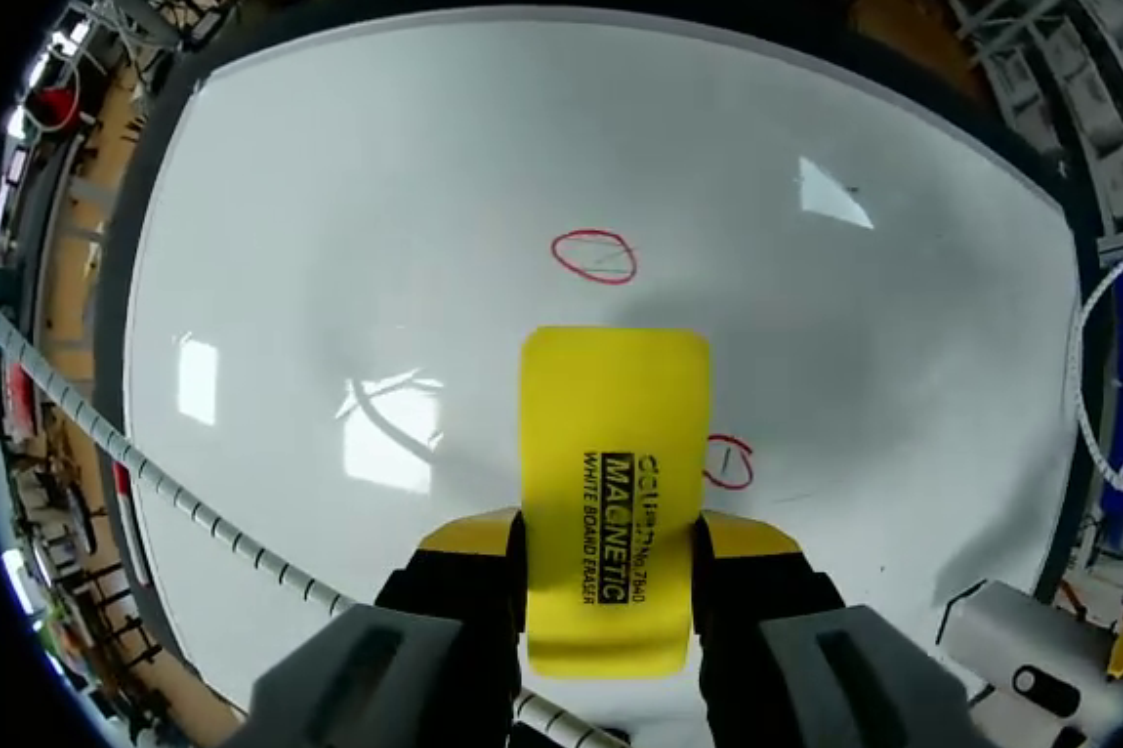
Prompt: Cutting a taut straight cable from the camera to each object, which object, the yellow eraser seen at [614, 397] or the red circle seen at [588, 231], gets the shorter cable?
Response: the yellow eraser

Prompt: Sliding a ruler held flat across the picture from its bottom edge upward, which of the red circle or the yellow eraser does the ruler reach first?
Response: the yellow eraser

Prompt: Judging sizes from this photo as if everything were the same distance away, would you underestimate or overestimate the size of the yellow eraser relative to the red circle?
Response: overestimate

